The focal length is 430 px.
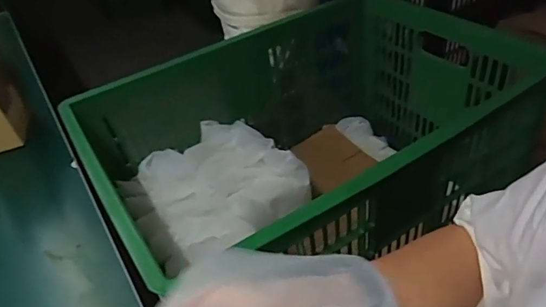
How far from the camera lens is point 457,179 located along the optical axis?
633 millimetres

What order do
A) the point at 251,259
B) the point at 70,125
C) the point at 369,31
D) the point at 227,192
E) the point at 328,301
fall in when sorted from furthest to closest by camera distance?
1. the point at 369,31
2. the point at 227,192
3. the point at 70,125
4. the point at 251,259
5. the point at 328,301

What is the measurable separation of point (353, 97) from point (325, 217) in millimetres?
573

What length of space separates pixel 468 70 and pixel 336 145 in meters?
0.31

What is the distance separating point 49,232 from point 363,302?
0.47m

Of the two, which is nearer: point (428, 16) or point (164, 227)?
point (164, 227)

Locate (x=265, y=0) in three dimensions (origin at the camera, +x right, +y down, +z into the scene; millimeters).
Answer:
(-16, -358, 1044)

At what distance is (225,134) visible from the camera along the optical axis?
83.6cm

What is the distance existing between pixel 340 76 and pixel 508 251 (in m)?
0.71

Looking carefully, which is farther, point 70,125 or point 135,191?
point 135,191

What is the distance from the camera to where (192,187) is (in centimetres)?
76.8

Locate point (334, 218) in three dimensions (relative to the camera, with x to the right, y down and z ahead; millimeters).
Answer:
(70, 74, 485)

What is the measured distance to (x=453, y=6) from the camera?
3.816 feet

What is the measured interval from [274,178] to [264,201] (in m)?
0.04

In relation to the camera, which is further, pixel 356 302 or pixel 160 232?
pixel 160 232

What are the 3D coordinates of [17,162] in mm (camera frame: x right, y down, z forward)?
(-410, 16, 723)

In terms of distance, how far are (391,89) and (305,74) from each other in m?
0.20

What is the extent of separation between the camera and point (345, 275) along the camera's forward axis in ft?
0.96

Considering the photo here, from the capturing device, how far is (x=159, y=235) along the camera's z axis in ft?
2.19

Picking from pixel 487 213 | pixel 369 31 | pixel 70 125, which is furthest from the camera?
pixel 369 31

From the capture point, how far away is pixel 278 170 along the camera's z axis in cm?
74.0

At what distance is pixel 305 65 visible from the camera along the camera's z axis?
3.042 ft

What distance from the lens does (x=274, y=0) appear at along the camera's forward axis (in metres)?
1.05
